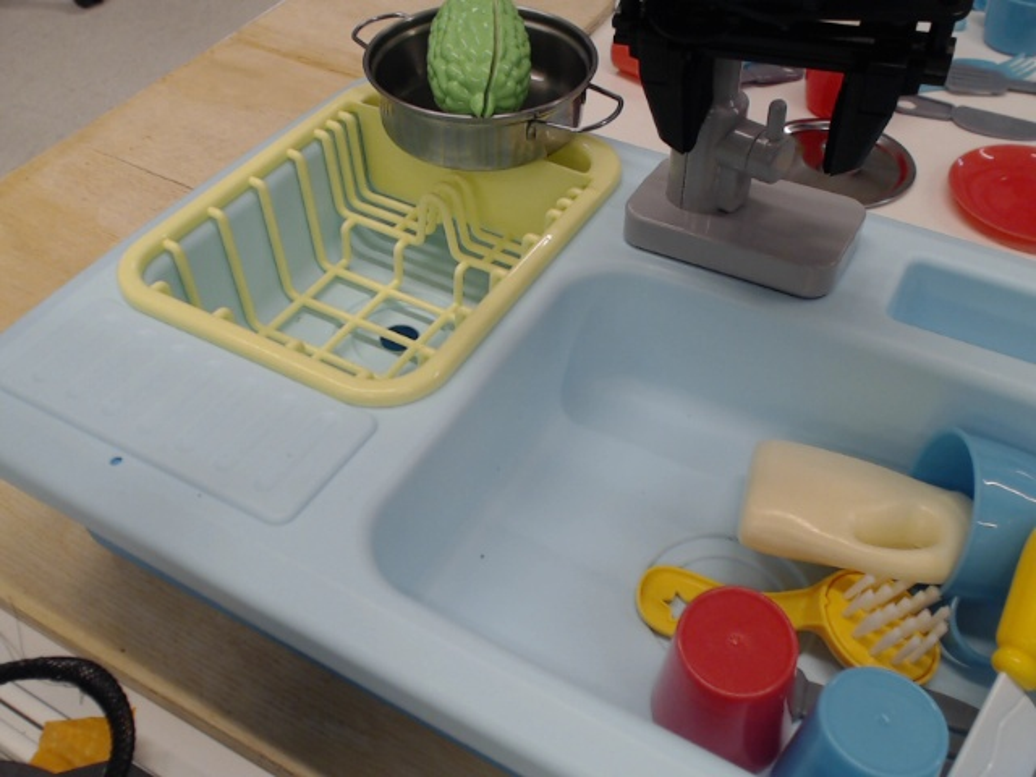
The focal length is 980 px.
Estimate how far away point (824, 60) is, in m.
0.293
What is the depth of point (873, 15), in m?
0.268
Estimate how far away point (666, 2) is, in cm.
29.7
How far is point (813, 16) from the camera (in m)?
0.272
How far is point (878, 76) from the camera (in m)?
0.279
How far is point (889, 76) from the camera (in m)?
0.277
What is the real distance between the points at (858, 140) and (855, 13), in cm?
4.6
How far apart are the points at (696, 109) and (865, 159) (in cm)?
6.1
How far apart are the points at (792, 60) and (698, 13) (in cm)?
3.2
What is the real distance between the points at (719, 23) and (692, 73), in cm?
2.3
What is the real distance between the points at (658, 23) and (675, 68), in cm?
1.4
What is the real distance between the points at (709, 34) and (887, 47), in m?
0.052
